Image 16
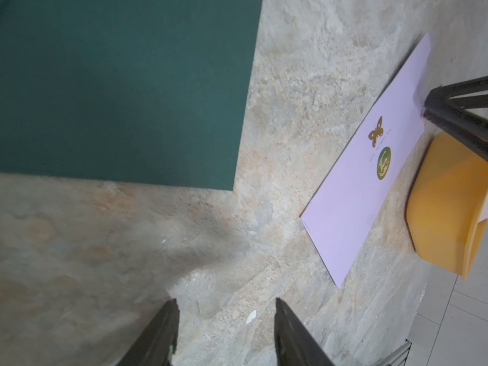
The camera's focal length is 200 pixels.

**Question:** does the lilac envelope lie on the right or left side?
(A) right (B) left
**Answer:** A

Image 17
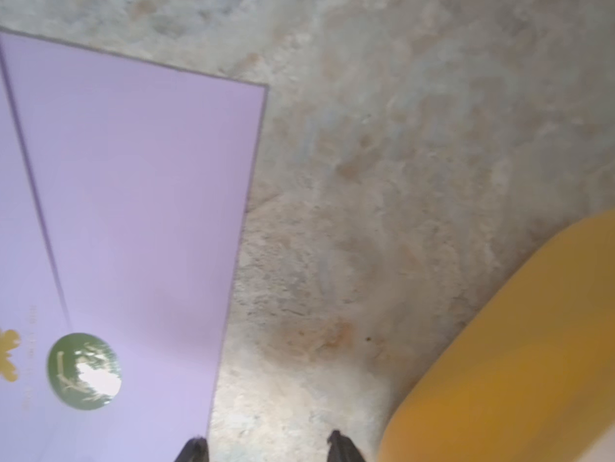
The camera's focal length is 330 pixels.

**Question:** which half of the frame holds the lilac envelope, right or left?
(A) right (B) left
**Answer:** B

